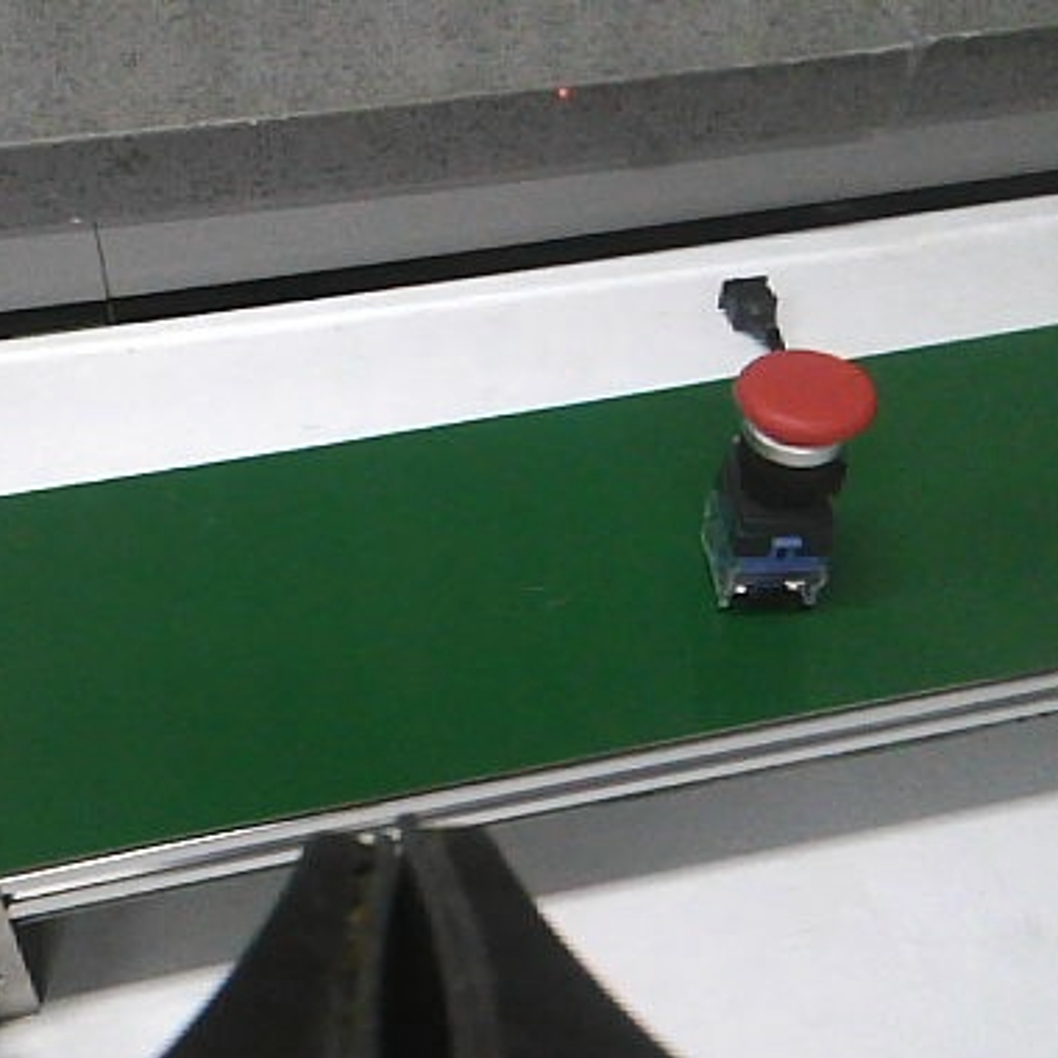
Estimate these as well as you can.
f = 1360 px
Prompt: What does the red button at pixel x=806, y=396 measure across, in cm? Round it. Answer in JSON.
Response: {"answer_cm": 4}

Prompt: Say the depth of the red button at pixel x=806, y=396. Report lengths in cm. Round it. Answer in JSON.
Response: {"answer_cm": 37}

